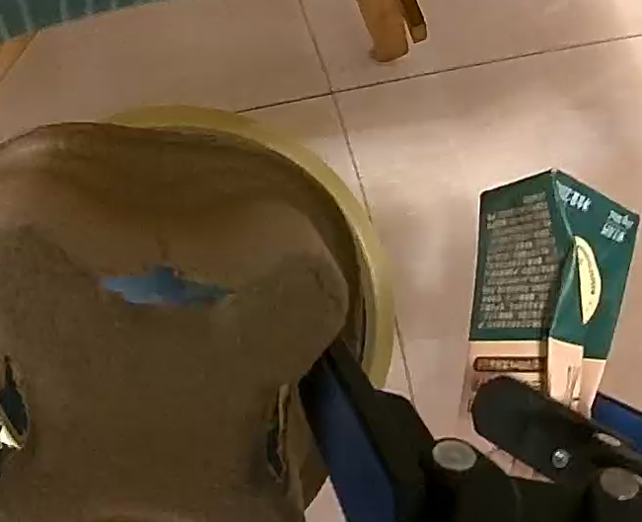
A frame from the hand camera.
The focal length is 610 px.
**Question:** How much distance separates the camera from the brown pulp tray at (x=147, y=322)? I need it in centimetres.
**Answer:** About 8.7 centimeters

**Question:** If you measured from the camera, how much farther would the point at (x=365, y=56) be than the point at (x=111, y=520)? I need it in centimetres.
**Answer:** About 56.6 centimeters

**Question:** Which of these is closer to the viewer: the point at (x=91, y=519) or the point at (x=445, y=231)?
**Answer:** The point at (x=91, y=519)

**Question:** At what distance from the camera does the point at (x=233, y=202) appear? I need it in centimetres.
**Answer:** About 11.0 centimeters

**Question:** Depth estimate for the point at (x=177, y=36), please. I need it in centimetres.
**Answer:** About 58.6 centimeters

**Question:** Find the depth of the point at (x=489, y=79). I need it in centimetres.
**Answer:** About 70.5 centimeters

